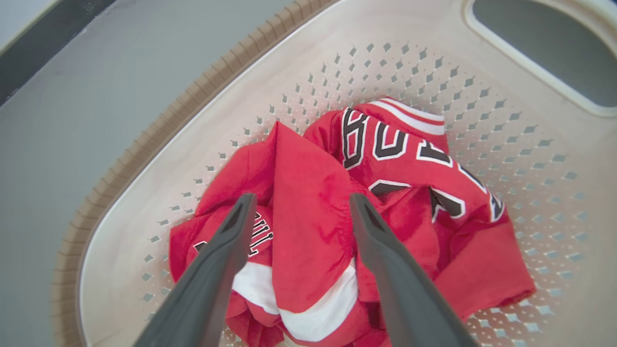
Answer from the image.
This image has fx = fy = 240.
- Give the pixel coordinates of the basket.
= [434, 63]
